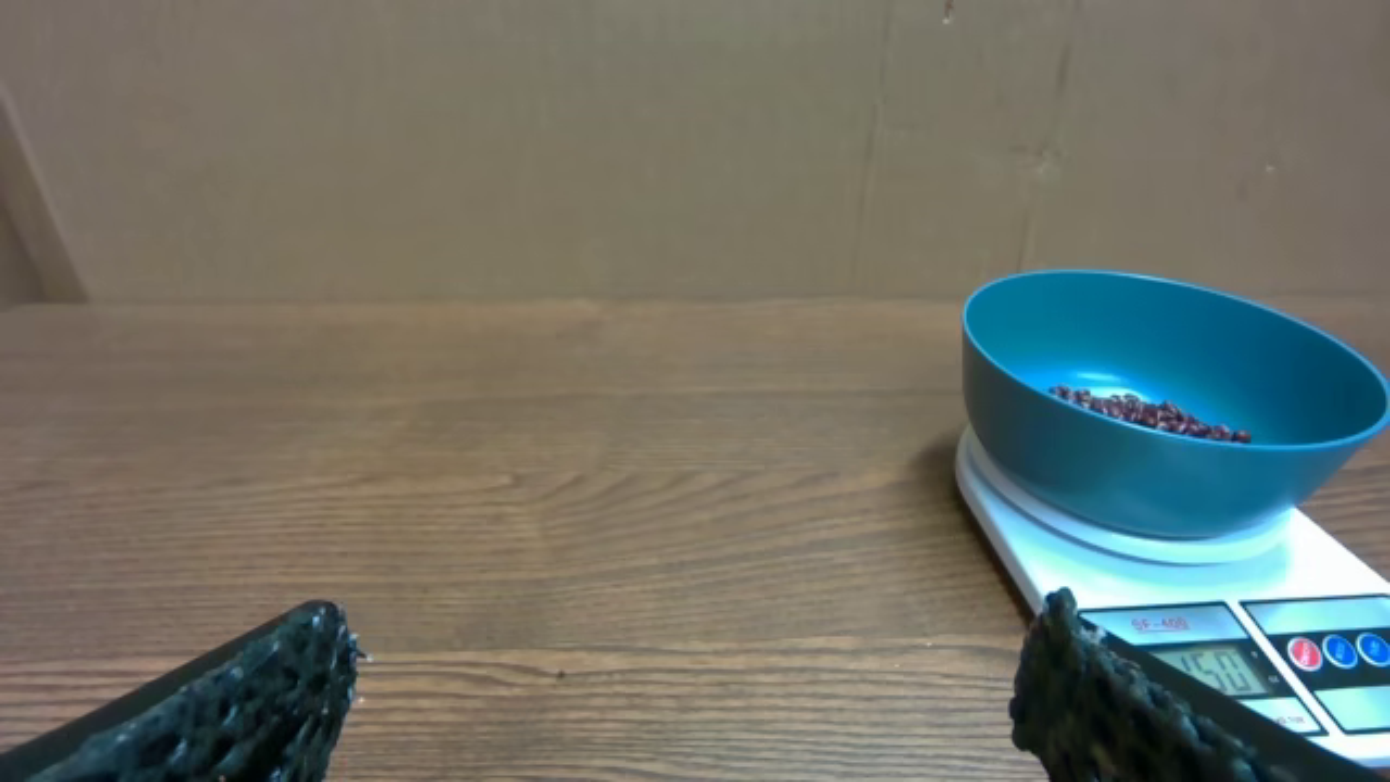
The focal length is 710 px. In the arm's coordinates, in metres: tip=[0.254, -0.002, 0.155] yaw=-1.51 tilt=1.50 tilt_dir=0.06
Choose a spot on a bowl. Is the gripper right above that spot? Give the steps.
Bowl: pixel (1113, 333)
Spot straight below the gripper: below the image
Gap right in the image ≈ 0.232 m
Gap up in the image ≈ 0.288 m
Image right, in the arm's axes = (cos(yaw), sin(yaw)) = (cos(-1.51), sin(-1.51)) = (0.061, -0.998)
Image up, in the arm's axes = (-sin(yaw), cos(yaw)) = (0.998, 0.061)
Move = gap right × image right + gap up × image up = 0.232 × (0.061, -0.998) + 0.288 × (0.998, 0.061) = (0.302, -0.214) m
New position = tip + move = (0.254, -0.002) + (0.302, -0.214) = (0.556, -0.216) m
Distance to move = √(0.302² + (-0.214)²) = 0.370 m
Lined up (within 0.02 m)? 0.370 ≥ 0.02, so no
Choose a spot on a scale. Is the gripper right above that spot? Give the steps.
Scale: pixel (1252, 607)
Spot straight below the gripper: below the image
Gap right in the image ≈ 0.228 m
Gap up in the image ≈ 0.137 m
Image right, in the arm's axes = (cos(yaw), sin(yaw)) = (cos(-1.51), sin(-1.51)) = (0.061, -0.998)
Image up, in the arm's axes = (-sin(yaw), cos(yaw)) = (0.998, 0.061)
Move = gap right × image right + gap up × image up = 0.228 × (0.061, -0.998) + 0.137 × (0.998, 0.061) = (0.151, -0.219) m
New position = tip + move = (0.254, -0.002) + (0.151, -0.219) = (0.405, -0.221) m
Distance to move = √(0.151² + (-0.219)²) = 0.266 m
Lined up (within 0.02 m)? 0.266 ≥ 0.02, so no
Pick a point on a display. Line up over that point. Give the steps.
Display: pixel (1212, 663)
Spot straight below the gripper: below the image
Gap right in the image ≈ 0.199 m
Gap up in the image ≈ 0.113 m
Image right, in the arm's axes = (cos(yaw), sin(yaw)) = (cos(-1.51), sin(-1.51)) = (0.061, -0.998)
Image up, in the arm's axes = (-sin(yaw), cos(yaw)) = (0.998, 0.061)
Move = gap right × image right + gap up × image up = 0.199 × (0.061, -0.998) + 0.113 × (0.998, 0.061) = (0.125, -0.192) m
New position = tip + move = (0.254, -0.002) + (0.125, -0.192) = (0.379, -0.194) m
Distance to move = √(0.125² + (-0.192)²) = 0.229 m
Lined up already (within 0.02 m)? 0.229 ≥ 0.02, so no
